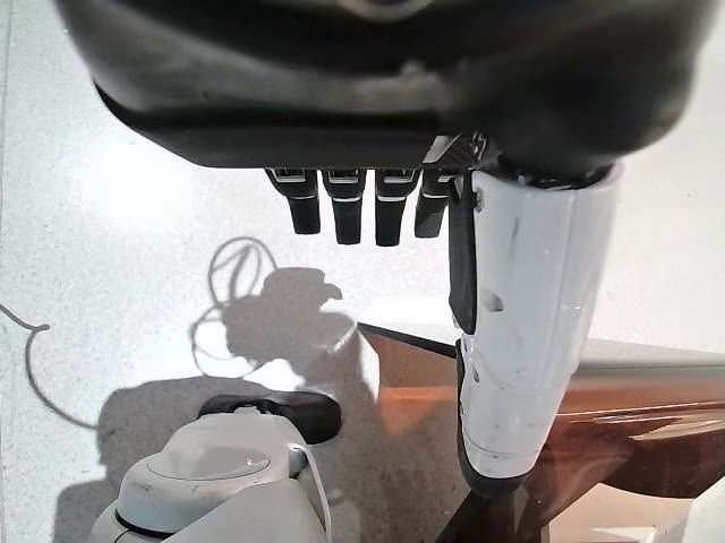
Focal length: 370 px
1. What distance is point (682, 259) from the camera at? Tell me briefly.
The camera is separated from point (682, 259) by 30.0 in.
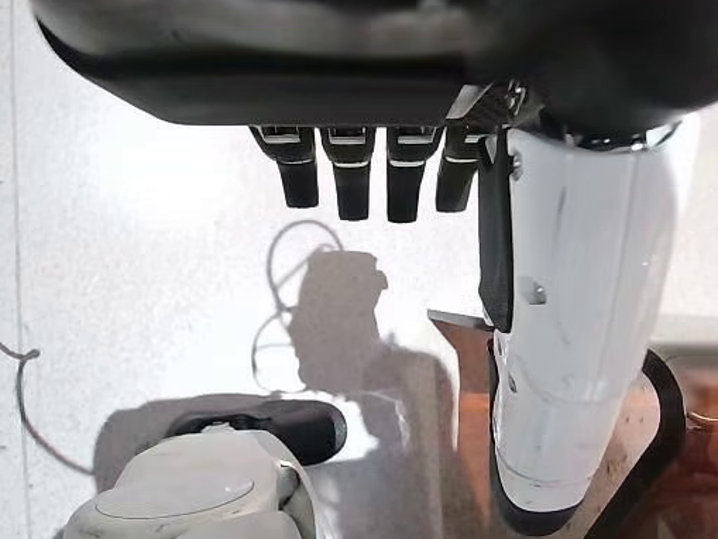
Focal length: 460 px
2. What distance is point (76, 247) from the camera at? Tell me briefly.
The camera is separated from point (76, 247) by 20.3 in.
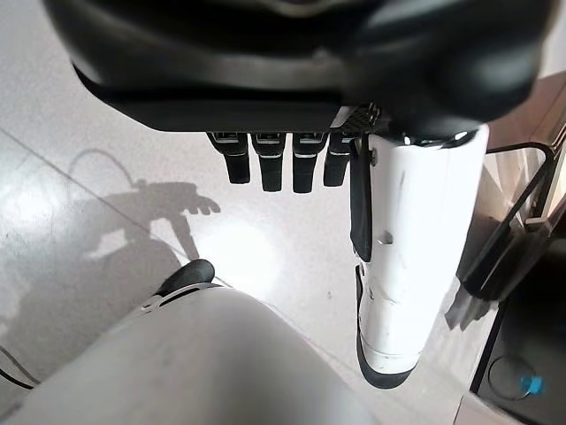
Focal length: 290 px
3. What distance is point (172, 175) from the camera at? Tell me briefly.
The camera is separated from point (172, 175) by 20.9 in.
